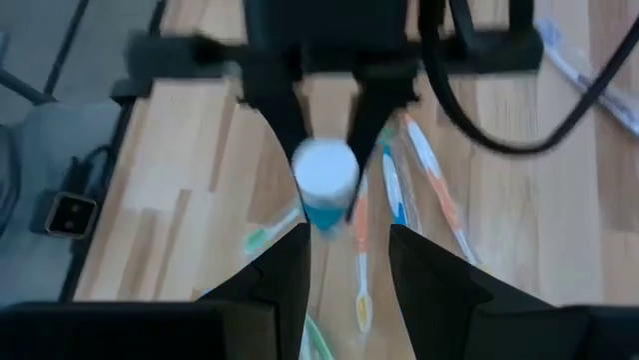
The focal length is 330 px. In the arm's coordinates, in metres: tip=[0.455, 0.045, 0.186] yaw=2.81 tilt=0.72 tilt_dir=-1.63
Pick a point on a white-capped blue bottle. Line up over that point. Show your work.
White-capped blue bottle: pixel (324, 161)
Spot straight below the gripper: (380, 270)
Offset right in the image: about -0.008 m
Offset up in the image: about 0.027 m
Image right, in the arm's axes = (cos(yaw), sin(yaw)) = (cos(2.81), sin(2.81)) = (-0.946, 0.326)
Image up, in the arm's axes = (-sin(yaw), cos(yaw)) = (-0.326, -0.946)
Move = offset right * image right + offset up * image up = -0.008 * (-0.946, 0.326) + 0.027 * (-0.326, -0.946) = (-0.001, -0.028) m
New position = tip + move = (0.455, 0.045) + (-0.001, -0.028) = (0.454, 0.017) m
Length of the move = sqrt((-0.001)^2 + (-0.028)^2) = 0.028 m
Lined up before moving (within 0.02 m)? 0.028 >= 0.02, so no
